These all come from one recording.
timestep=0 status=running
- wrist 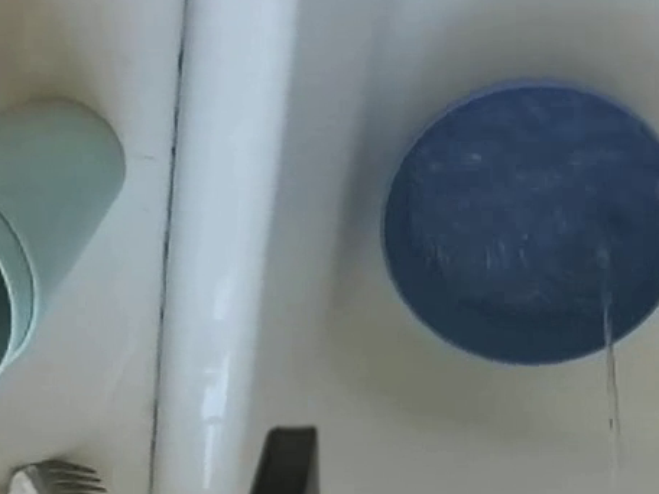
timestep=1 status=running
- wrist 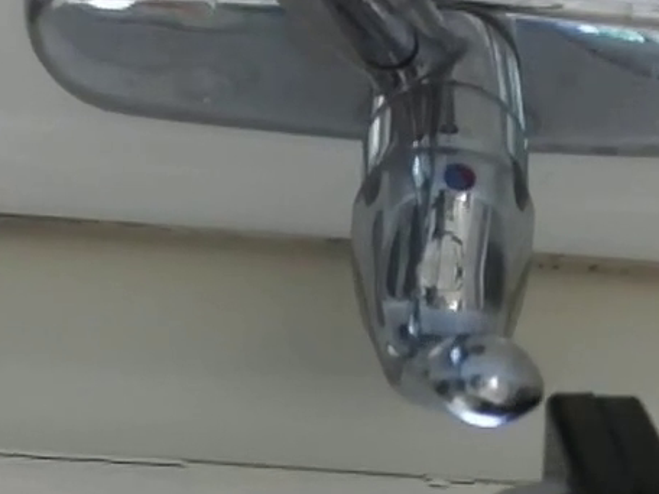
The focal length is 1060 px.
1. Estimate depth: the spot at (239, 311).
39.3 centimeters
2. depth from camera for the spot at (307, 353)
38.3 centimeters
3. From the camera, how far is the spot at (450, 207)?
25.6 centimeters
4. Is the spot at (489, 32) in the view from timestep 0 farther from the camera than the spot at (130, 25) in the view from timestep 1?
Yep
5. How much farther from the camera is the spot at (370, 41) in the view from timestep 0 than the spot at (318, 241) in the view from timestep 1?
18.6 centimeters
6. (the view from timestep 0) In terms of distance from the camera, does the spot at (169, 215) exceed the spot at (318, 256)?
Nope
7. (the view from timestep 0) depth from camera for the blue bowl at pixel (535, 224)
58.9 centimeters
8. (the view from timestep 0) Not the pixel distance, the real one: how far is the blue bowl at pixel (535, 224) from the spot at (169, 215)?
21.1 centimeters
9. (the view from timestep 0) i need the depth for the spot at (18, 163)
39.2 centimeters
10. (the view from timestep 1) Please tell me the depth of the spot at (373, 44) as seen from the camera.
27.8 centimeters
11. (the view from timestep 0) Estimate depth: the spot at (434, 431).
67.0 centimeters
